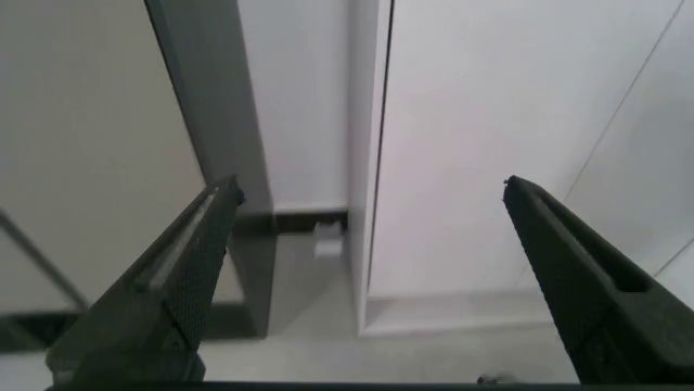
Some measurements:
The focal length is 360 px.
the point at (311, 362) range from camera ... 56.8 cm.
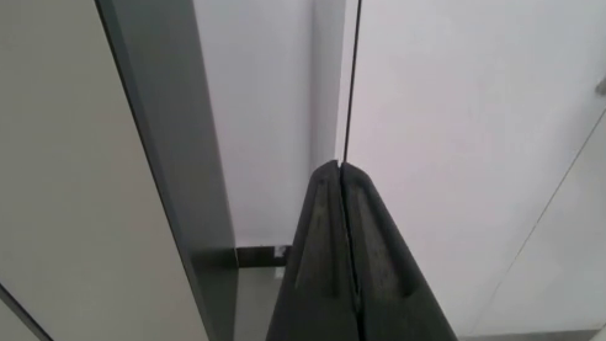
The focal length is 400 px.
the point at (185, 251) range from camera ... 40.8 cm.
